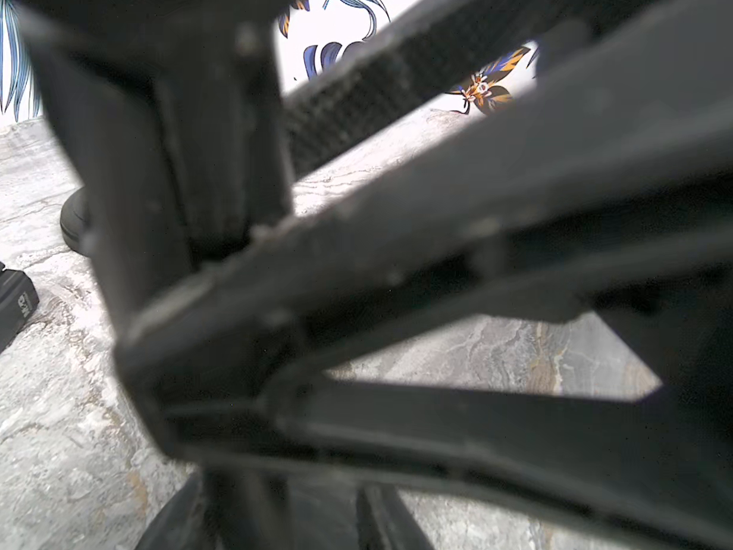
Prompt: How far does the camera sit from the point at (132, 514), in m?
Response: Approx. 0.144 metres

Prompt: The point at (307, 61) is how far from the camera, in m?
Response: Approx. 0.686 metres

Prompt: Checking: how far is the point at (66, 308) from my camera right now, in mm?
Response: Approx. 215 millimetres

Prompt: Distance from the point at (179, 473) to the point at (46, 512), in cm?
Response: Approx. 5.2 centimetres

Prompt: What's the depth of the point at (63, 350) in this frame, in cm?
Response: Approx. 19.3 centimetres

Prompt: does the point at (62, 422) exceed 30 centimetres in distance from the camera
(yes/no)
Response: No

